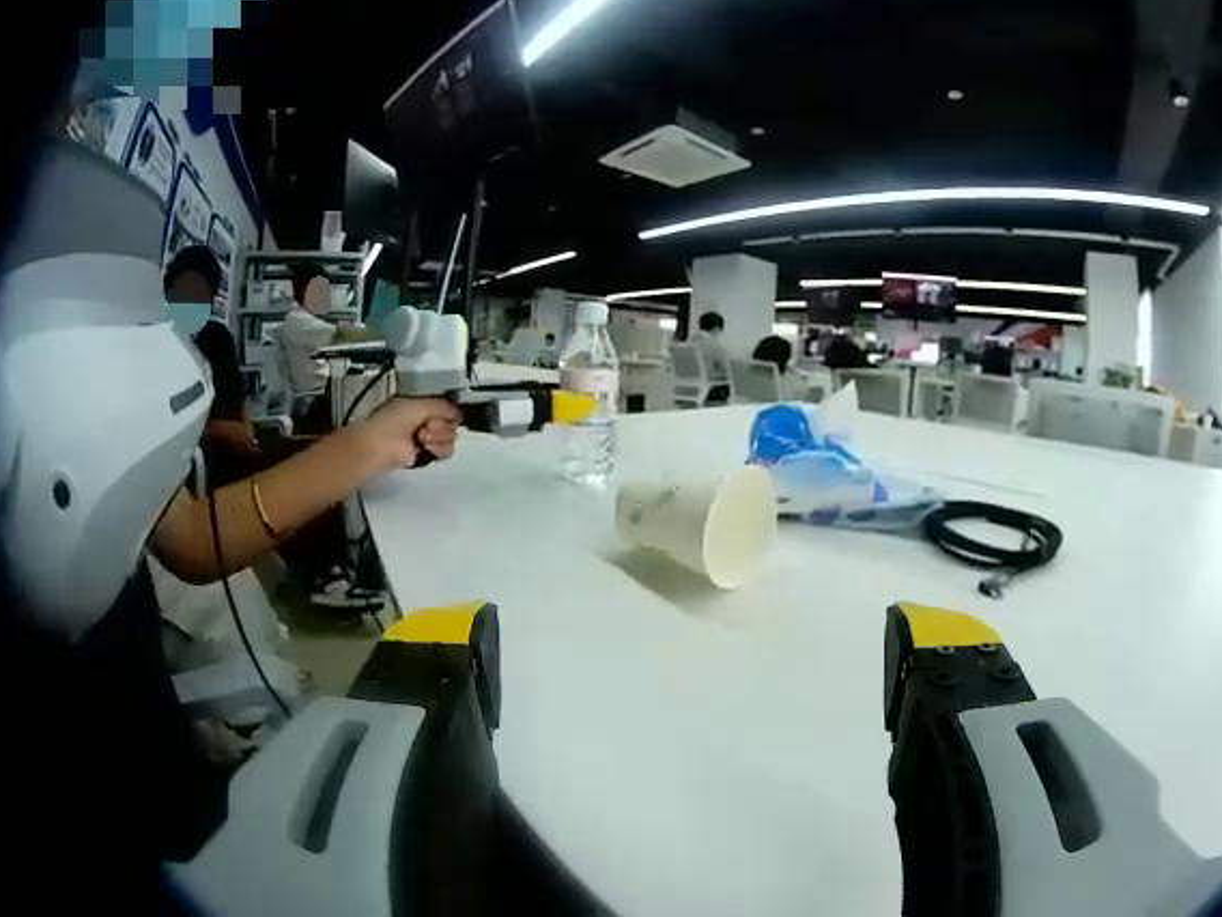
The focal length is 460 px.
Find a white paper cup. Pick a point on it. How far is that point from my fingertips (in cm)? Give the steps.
Where the fingertips would meet: at (717, 594), depth ≈ 12.8 cm
White paper cup: at (715, 524), depth ≈ 25.4 cm
Forward = object depth - fingertip depth = 25.4 - 12.8 = 12.6 cm
Right of the fingertips ≈ 0.9 cm
Down from the fingertips ≈ 1.1 cm
Straight-line distance = sqrt(forward^2 + right^2 + down^2) = sqrt(12.6^2 + 0.9^2 + 1.1^2) = 12.7 cm
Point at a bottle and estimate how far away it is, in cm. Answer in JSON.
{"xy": [586, 358], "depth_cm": 43.7}
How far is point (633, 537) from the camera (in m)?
0.292
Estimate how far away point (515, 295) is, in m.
5.068
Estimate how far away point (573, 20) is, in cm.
167.4
